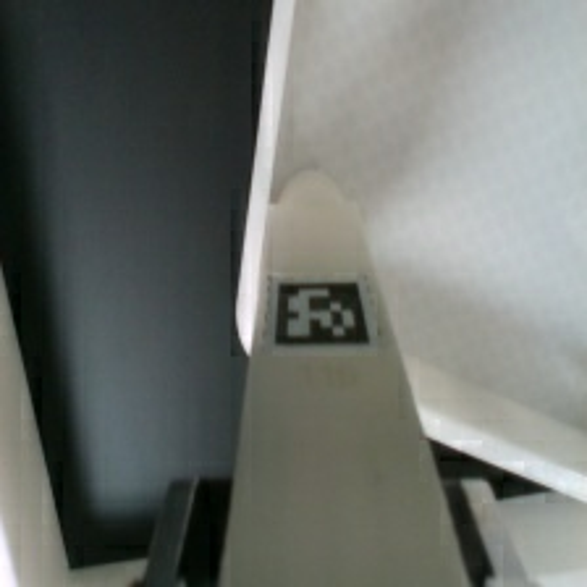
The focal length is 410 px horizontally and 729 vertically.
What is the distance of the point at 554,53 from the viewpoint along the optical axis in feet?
0.526

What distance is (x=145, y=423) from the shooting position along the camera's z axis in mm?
198

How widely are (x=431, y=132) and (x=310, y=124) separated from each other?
49 millimetres

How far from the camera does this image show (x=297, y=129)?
0.167 metres

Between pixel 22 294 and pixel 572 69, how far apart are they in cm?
23.6

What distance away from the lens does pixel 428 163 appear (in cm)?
17.0

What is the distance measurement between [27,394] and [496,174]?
21.5 cm

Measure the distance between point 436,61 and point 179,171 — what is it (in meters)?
0.106

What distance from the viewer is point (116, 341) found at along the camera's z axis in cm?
18.9

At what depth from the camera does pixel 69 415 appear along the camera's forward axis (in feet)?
0.646

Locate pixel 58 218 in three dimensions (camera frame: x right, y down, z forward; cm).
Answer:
(-10.2, -1.7, 17.7)

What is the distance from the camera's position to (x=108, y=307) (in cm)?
18.6

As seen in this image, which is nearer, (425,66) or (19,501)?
(425,66)

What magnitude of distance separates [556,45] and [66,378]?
0.223 metres

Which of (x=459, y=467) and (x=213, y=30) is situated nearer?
(x=213, y=30)

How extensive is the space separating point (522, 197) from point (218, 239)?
12.8 cm

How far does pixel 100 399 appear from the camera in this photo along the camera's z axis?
0.195 m

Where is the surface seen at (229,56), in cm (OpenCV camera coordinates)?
(-2.7, -5.1, 16.3)

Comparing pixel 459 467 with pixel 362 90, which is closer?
pixel 362 90

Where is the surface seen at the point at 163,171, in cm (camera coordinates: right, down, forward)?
(-5.6, -2.7, 17.3)

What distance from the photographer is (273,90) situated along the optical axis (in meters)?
0.145
